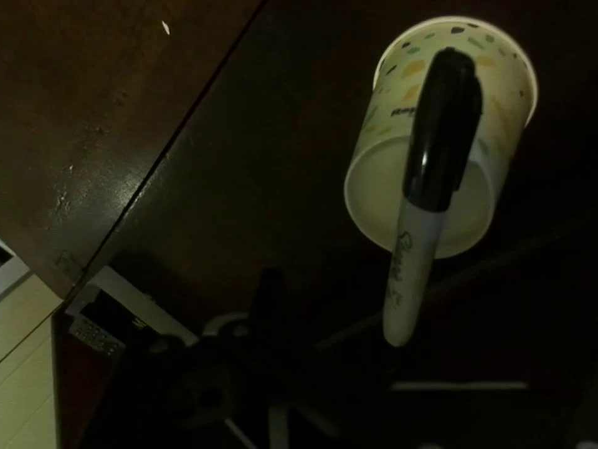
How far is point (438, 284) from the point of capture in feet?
1.135

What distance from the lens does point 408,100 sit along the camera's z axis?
0.626 ft

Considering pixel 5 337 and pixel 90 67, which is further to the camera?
pixel 5 337

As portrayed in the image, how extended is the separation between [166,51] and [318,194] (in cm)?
14.7

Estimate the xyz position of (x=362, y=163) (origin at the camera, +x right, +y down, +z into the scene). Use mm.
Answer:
(26, -26, 189)

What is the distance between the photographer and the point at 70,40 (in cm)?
36.2

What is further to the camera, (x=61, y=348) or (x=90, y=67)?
(x=61, y=348)

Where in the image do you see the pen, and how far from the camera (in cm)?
[427,202], 15.9 cm

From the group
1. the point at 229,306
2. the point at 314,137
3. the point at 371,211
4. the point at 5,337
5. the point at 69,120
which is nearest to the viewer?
the point at 371,211

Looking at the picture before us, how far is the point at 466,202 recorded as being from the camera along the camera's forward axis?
18.4 cm

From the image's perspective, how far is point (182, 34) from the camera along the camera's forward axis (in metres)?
0.313

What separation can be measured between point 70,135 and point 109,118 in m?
0.060

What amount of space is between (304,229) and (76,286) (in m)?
0.345

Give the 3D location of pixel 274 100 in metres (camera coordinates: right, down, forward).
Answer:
(-0.016, -0.084, 0.312)

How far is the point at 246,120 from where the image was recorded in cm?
33.0

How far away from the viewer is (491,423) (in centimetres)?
8.4

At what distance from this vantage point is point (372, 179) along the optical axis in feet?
0.633

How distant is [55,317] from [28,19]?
1.217ft
